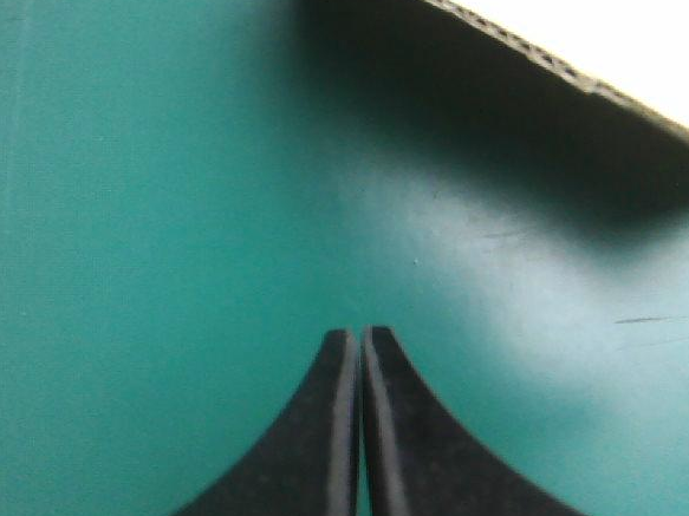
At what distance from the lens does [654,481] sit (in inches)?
6.57

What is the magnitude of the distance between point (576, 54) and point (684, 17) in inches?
1.29

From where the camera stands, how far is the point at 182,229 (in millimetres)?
196

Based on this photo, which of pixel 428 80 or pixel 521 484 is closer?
pixel 521 484

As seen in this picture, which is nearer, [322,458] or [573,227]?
[322,458]

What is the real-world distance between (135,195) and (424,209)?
0.10 m

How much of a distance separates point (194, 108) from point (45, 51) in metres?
0.06

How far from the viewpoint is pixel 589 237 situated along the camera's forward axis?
0.563 ft

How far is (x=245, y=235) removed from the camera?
0.19 m

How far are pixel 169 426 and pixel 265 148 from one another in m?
0.10

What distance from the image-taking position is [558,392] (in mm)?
172

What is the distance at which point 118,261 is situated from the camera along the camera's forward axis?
0.20m

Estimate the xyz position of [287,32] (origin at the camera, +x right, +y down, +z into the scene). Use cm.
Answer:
(-1.9, -7.5, 19.1)

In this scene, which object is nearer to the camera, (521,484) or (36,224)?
(521,484)

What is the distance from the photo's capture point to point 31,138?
0.682ft

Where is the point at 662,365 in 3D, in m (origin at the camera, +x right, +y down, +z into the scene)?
(0.089, 0.030, 0.167)

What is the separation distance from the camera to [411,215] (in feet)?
0.60

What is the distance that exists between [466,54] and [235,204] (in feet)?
0.29

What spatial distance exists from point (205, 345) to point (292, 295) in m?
0.03

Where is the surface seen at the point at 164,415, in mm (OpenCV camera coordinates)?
(-58, 51, 195)

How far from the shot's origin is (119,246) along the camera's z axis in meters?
0.20
